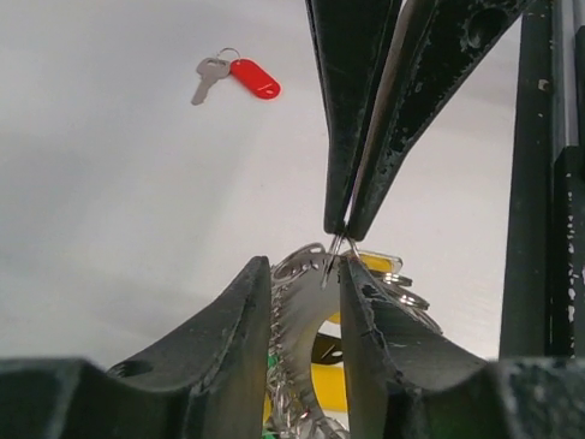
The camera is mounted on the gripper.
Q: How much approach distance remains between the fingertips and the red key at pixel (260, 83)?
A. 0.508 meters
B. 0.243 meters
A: B
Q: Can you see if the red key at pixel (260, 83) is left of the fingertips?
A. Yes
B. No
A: A
